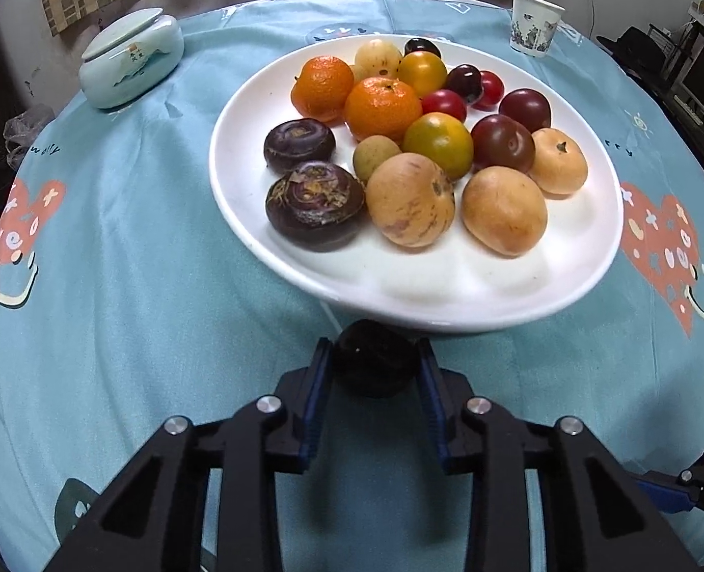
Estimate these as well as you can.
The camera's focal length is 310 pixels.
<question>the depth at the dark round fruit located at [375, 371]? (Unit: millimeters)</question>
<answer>Around 111 mm.</answer>
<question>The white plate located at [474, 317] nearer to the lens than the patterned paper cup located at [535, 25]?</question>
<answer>Yes.</answer>
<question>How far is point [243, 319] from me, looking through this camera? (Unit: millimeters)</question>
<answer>Around 142 mm.</answer>
